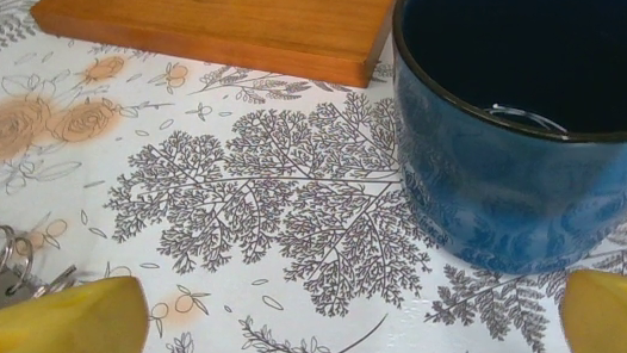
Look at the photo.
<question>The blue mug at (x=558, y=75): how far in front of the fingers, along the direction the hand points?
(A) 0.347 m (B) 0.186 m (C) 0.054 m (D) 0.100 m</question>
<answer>(D)</answer>
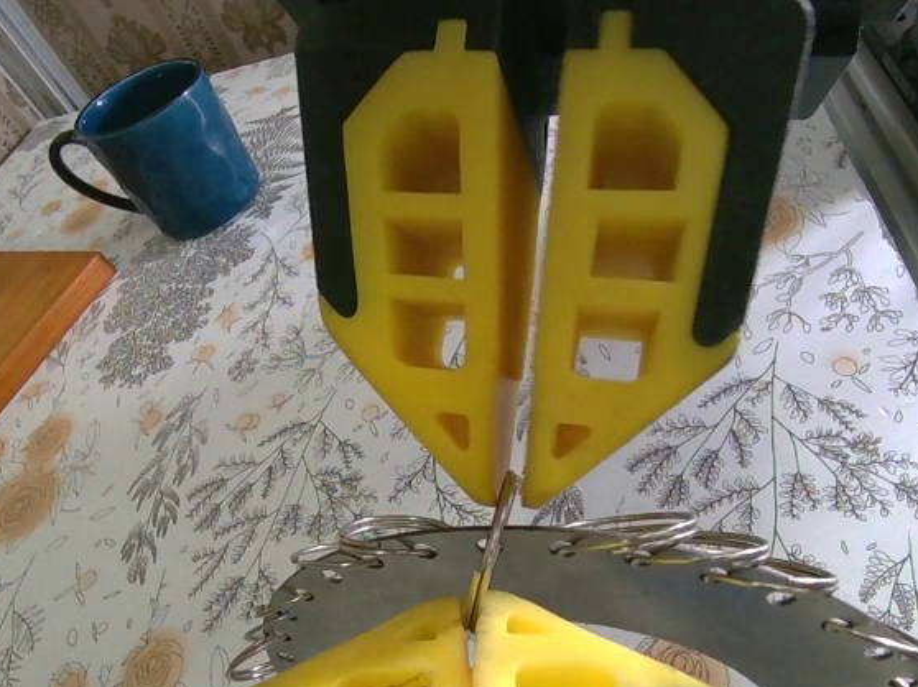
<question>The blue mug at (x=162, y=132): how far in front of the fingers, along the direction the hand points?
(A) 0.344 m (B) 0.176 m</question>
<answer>(A)</answer>
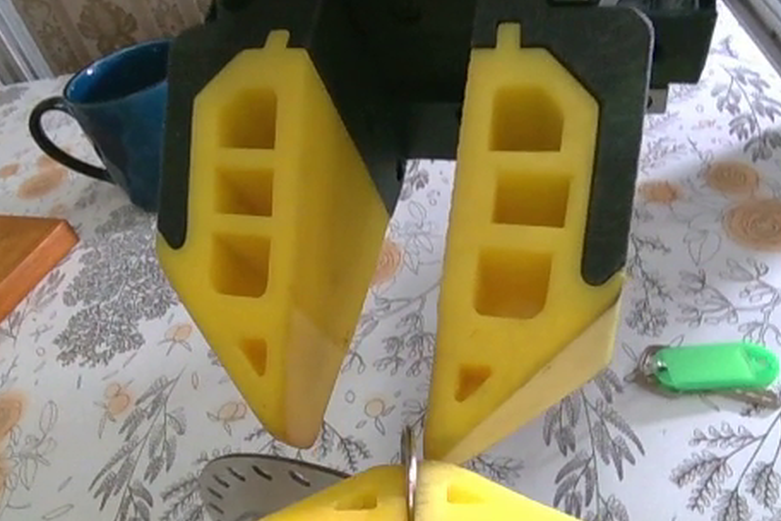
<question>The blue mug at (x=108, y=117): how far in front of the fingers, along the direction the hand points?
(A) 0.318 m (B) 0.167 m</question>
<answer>(A)</answer>
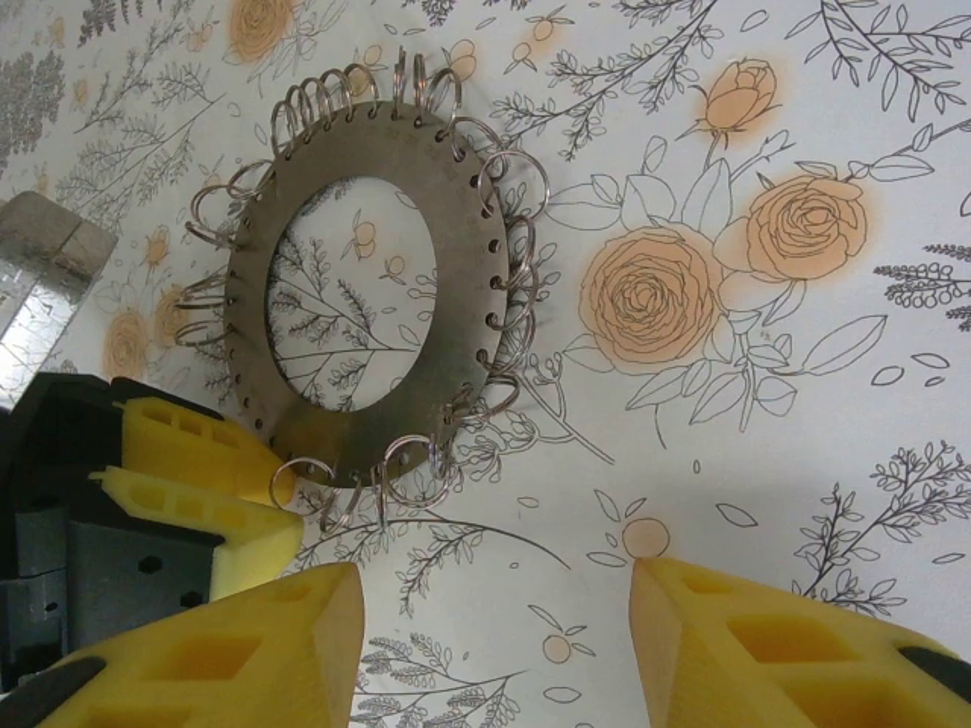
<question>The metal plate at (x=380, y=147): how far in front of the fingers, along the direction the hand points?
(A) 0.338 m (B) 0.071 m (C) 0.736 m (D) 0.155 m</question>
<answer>(D)</answer>
